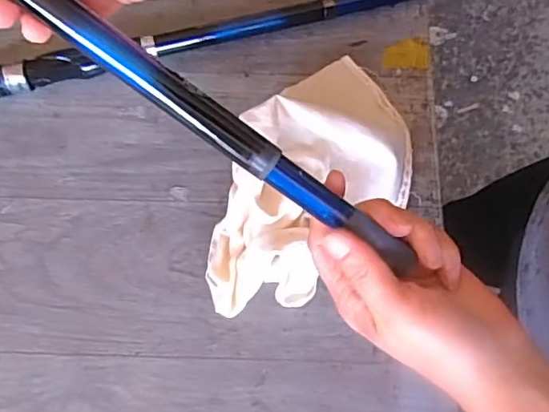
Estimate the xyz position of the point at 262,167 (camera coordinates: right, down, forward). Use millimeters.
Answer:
(-6, -20, 290)

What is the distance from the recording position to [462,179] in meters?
1.32

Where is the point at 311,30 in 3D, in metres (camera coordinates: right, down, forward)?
(0.035, -0.165, 0.524)

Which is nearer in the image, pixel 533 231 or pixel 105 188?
pixel 533 231

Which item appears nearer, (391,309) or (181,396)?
(391,309)

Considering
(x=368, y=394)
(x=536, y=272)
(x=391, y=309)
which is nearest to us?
(x=391, y=309)

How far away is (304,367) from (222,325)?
0.232 feet

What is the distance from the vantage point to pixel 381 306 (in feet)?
0.92

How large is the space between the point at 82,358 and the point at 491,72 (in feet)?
4.25

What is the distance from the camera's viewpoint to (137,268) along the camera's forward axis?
45.1cm

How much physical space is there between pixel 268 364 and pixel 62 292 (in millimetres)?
172

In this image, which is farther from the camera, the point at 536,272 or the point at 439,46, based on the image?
the point at 439,46

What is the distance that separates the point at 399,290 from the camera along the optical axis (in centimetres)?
27.9

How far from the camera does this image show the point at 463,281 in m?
0.32

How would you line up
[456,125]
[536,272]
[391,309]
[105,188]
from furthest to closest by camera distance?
[456,125] → [105,188] → [536,272] → [391,309]

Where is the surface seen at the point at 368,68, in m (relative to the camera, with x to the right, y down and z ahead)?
(0.085, -0.125, 0.507)

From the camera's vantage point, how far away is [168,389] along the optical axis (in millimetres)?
423

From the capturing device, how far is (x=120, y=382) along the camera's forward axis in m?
0.42

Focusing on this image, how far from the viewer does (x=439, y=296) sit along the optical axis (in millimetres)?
286

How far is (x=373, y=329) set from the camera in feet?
0.96

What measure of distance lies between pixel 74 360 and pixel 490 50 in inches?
52.84

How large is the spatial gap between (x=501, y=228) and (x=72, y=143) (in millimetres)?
463

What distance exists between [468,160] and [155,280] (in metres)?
1.05
